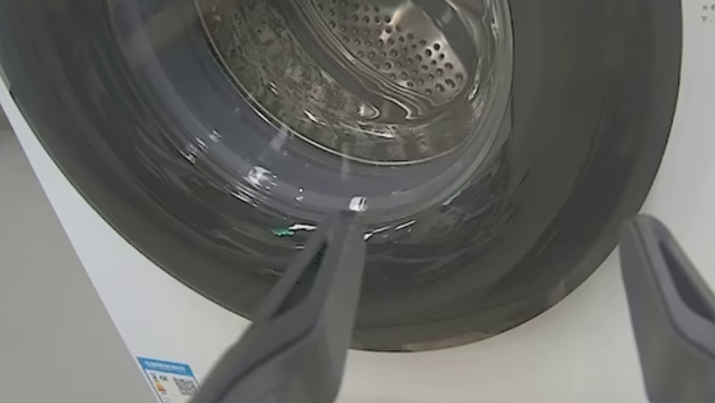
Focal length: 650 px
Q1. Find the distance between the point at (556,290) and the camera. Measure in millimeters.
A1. 411 mm

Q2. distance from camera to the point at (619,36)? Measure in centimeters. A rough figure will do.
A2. 31 cm

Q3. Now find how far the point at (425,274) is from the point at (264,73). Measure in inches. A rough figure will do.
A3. 8 in

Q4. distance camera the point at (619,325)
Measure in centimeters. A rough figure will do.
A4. 46 cm

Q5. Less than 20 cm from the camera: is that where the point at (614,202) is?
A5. no

